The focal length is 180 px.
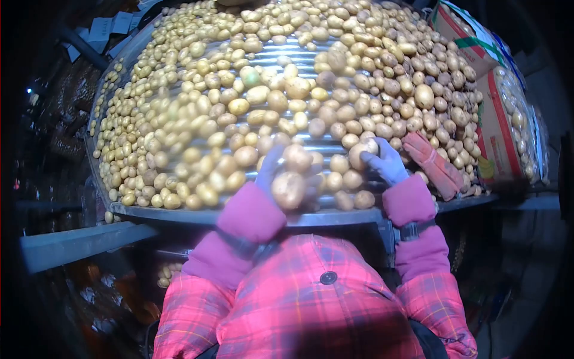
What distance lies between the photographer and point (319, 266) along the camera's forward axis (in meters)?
0.202

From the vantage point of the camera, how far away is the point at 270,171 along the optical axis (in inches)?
11.95

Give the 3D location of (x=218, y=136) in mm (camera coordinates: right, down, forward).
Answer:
(-182, -101, 411)

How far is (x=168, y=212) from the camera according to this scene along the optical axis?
373 millimetres

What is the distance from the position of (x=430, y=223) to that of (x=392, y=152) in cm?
15.9

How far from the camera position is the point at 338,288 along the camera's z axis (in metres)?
0.162

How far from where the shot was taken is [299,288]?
0.175 meters

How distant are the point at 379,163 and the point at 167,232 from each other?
0.687 m

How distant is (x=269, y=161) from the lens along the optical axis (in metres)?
0.304

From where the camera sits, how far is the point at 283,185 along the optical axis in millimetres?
285

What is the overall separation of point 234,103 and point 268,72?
12.5 centimetres

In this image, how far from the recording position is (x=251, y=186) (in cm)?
30.3

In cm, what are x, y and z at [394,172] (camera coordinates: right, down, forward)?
(19.0, -1.2, 30.9)

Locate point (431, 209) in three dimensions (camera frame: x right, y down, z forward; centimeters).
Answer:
(25.5, 5.8, 26.6)

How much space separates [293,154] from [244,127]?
0.639 feet

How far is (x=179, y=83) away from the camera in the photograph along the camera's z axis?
1.476 ft

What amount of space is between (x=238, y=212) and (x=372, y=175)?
32.4 cm
